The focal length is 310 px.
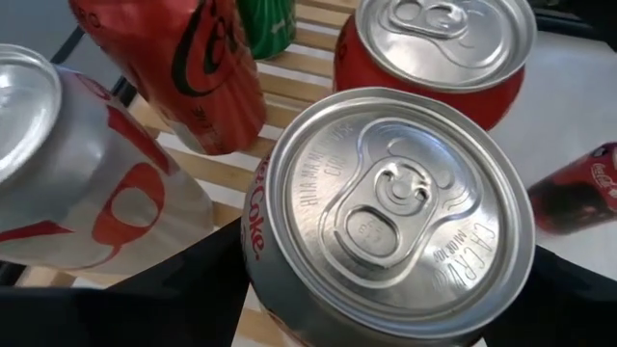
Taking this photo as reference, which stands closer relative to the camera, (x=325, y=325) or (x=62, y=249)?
(x=325, y=325)

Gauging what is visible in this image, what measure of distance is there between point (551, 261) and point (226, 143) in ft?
0.556

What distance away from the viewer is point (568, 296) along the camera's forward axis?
2.19 inches

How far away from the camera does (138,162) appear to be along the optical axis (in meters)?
0.108

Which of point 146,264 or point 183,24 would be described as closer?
point 183,24

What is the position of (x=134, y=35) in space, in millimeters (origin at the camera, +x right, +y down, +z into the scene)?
(-66, -53, 115)

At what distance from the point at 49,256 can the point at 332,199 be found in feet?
0.311

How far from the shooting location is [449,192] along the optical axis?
0.238ft

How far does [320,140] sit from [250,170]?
0.461ft

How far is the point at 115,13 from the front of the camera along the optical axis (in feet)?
0.364

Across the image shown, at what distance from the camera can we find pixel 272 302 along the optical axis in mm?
74

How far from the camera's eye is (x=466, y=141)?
79 mm

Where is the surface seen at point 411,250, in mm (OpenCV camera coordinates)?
(21, 16, 67)

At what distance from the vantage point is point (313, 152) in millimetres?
76

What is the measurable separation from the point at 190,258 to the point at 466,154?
0.072 meters

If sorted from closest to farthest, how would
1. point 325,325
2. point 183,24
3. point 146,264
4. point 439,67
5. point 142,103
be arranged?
point 325,325 → point 439,67 → point 183,24 → point 146,264 → point 142,103

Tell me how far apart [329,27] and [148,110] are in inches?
6.35

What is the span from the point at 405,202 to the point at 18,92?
11.1cm

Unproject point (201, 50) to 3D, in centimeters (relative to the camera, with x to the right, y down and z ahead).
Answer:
(-4.6, -5.3, 13.0)

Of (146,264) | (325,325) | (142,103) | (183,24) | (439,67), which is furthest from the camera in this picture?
(142,103)

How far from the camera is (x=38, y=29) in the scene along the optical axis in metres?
1.721

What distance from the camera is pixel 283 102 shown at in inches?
9.19

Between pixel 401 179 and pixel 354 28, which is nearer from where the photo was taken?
pixel 401 179
